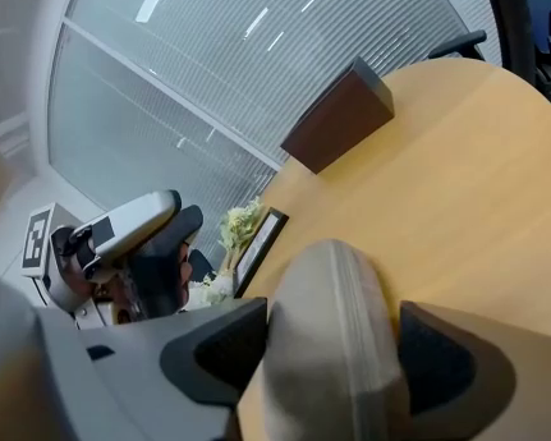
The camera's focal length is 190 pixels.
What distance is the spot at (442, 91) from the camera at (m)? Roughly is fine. About 0.15 m
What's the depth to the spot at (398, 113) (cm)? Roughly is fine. About 22 cm
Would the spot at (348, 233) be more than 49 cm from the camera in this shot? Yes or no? No
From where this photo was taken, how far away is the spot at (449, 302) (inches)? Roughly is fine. About 3 in
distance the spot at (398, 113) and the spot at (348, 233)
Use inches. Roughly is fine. About 8 in
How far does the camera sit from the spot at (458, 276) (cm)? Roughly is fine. About 8 cm
